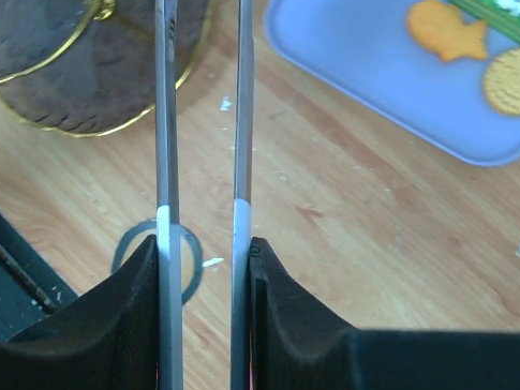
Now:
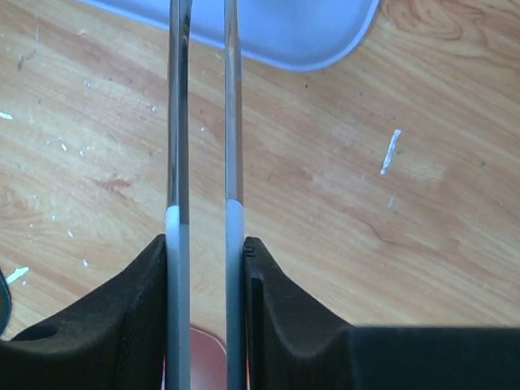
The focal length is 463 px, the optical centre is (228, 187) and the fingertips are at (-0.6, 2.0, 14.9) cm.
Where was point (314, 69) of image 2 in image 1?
[482, 165]
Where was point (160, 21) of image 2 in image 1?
[383, 111]
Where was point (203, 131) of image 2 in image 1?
[387, 191]
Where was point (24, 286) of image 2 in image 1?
[213, 272]
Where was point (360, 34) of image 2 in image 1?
out of view
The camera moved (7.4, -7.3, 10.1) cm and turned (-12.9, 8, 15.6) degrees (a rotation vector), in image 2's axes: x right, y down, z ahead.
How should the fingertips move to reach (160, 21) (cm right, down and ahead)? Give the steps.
Match in image 1: (383, 111)
Lens distortion: small
Without the rotation = (383, 111) rotated by (12.9, -8, -15.6) degrees = (282, -29)
Shift in x = 282 - 160 = 122 px
Pixels from centre = 282 - 228 = 54 px
Depth = (focal length * move right - pixels from centre * move ahead) / shift = (463 * 7.4 - 54 * 10.1) / 122 = (3426.2 - 545.4) / 122 = 2880.8 / 122 = 23.6 cm
Right of the camera = (x - centre x) * depth / focal length = (160 - 228) * 23.6 / 463 = -3.5 cm
Down from the camera = (y - centre y) * depth / focal length = (21 - 187) * 23.6 / 463 = -8.5 cm
Offset = (right, down, depth) - fingertips = (-3.5, -8.5, 23.6) - (-0.6, 2.0, 14.9) = (-2.9, -10.5, 8.7) cm
Is that point where the fingertips would close? no
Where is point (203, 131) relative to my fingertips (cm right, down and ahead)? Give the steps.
Match in image 1: (387, 191)
Lens distortion: small
Without the rotation = (387, 191) rotated by (12.9, -8, -15.6) degrees = (303, 53)
Shift in x = 303 - 203 = 100 px
Pixels from centre = 303 - 228 = 75 px
Depth = (focal length * move right - pixels from centre * move ahead) / shift = (463 * 7.4 - 75 * 10.1) / 100 = (3426.2 - 757.5) / 100 = 2668.7 / 100 = 26.7 cm
Right of the camera = (x - centre x) * depth / focal length = (203 - 228) * 26.7 / 463 = -1.4 cm
Down from the camera = (y - centre y) * depth / focal length = (131 - 187) * 26.7 / 463 = -3.2 cm
Offset = (right, down, depth) - fingertips = (-1.4, -3.2, 26.7) - (-0.6, 2.0, 14.9) = (-0.8, -5.2, 11.8) cm
Is that point where the fingertips would close? no
